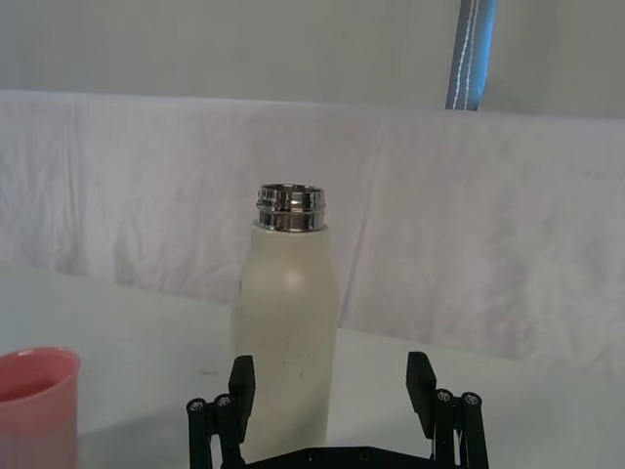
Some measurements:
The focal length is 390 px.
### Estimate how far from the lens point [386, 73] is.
77.8 centimetres

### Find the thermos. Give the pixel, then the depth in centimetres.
[288, 331], 21.2 centimetres

